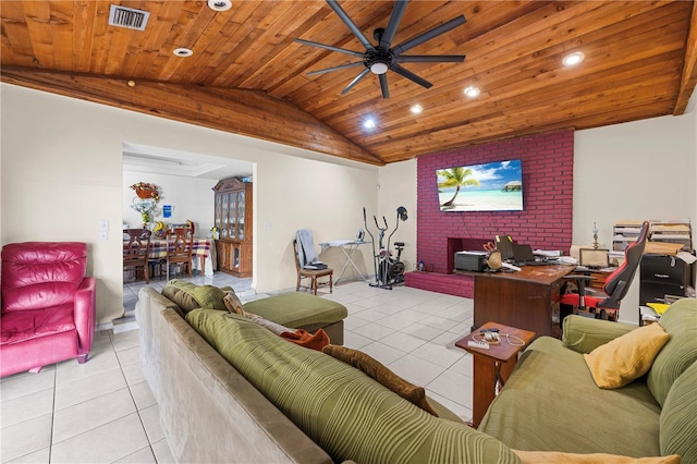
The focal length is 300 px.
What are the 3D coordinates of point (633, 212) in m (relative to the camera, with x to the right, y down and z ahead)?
(3.95, -0.26, 4.18)

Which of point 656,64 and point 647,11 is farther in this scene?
point 656,64

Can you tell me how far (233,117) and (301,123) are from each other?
1274 mm

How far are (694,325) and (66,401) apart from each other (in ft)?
11.9

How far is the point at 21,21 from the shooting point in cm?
230

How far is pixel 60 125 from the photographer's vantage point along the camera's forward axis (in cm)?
322

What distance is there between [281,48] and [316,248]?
3.40 m

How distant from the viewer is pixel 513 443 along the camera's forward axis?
1116 mm

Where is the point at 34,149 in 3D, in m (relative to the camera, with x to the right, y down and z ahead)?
(-3.21, -0.84, 3.08)

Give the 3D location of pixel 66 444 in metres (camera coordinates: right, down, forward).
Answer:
(-1.60, 1.21, 1.71)

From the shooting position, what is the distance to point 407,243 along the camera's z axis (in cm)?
674

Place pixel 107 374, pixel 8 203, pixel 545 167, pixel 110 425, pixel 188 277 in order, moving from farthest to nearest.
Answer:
1. pixel 188 277
2. pixel 545 167
3. pixel 8 203
4. pixel 107 374
5. pixel 110 425

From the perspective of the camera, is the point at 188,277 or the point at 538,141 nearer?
the point at 538,141

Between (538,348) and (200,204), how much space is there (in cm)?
800

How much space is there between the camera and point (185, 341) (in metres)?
1.25

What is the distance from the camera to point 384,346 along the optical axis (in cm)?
306

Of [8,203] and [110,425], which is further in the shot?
[8,203]

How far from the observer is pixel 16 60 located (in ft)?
9.37

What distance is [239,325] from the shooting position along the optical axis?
1214 mm

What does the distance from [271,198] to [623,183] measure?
5.22 meters

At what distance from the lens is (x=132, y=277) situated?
20.0 ft

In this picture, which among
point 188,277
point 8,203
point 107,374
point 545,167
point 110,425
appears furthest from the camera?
point 188,277

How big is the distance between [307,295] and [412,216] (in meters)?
4.12
